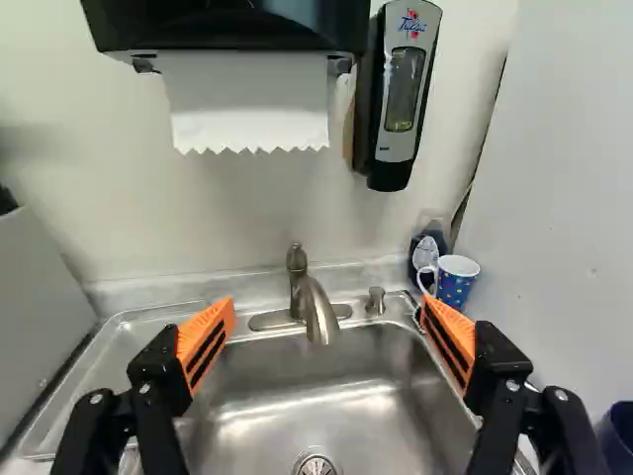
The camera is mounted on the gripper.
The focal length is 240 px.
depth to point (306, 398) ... 60.7 cm
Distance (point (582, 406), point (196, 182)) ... 59.6 cm
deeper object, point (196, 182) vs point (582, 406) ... Point (196, 182)
